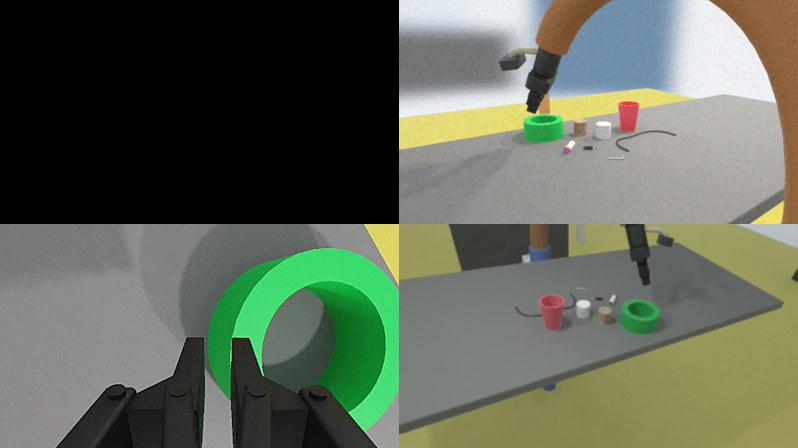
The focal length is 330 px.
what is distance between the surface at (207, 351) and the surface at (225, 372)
3.9 cm or so.
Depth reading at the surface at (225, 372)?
Roughly 17.2 cm from the viewpoint.
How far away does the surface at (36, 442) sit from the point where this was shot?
Depth: 19.3 cm.
